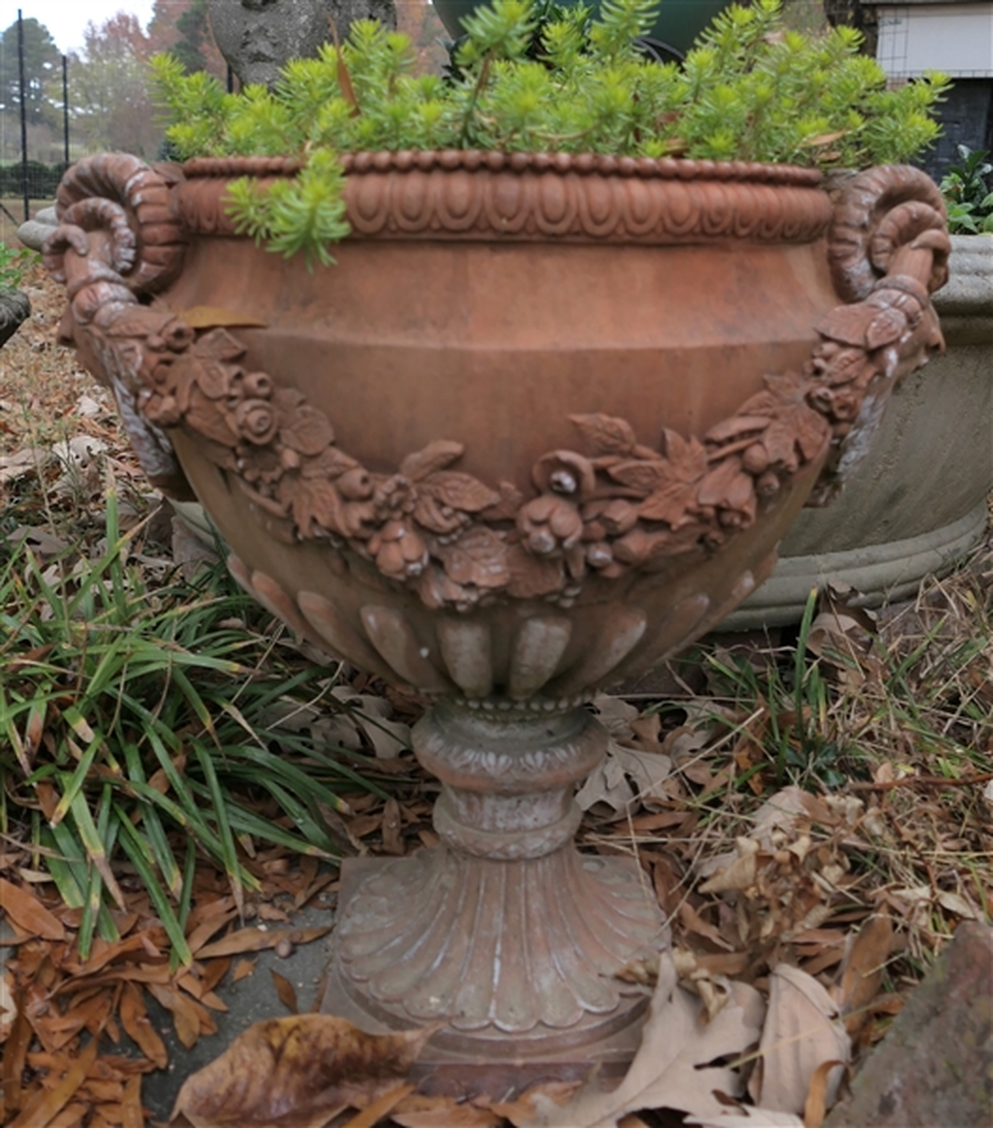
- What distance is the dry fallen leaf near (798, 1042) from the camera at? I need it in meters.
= 0.831
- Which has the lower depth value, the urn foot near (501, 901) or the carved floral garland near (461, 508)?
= carved floral garland
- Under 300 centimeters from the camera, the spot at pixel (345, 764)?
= Yes.
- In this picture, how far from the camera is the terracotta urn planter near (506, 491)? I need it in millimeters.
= 730
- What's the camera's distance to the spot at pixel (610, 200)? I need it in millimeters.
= 720
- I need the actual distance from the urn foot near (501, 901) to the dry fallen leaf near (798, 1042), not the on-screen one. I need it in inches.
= 6.9
